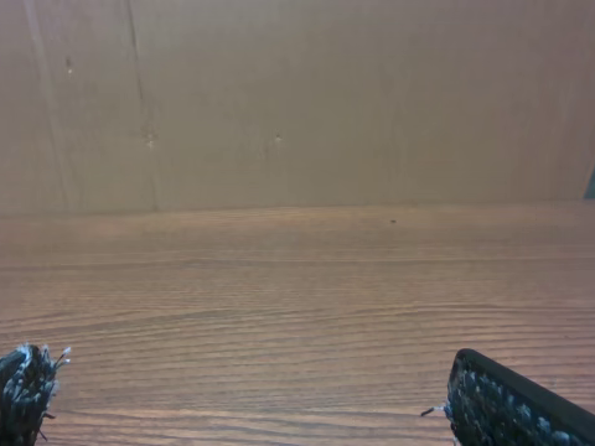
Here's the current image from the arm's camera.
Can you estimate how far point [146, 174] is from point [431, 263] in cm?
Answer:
about 42.5 centimeters
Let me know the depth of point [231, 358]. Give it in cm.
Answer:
about 34.7 centimeters
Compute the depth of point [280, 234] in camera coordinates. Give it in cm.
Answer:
about 55.6 centimeters
